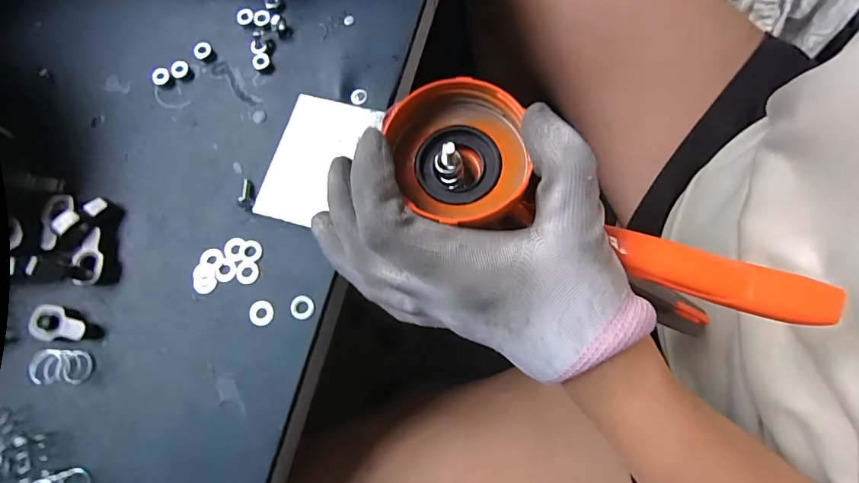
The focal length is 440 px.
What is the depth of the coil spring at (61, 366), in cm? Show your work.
Edge pixels: (27, 366), (95, 367)
Actual size ≈ 3.3 cm
Size in pixels = √((95 - 27)² + (367 - 366)²) = 68 px
Distance = focal length × actual size / size in pixels = 440 × 3.3 / 68 = 21.4 cm
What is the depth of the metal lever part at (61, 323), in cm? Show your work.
Edge pixels: (27, 329), (103, 329)
Actual size ≈ 3.9 cm
Size in pixels = 103 - 27 = 76 px
Distance = focal length × actual size / size in pixels = 440 × 3.9 / 76 = 22.6 cm
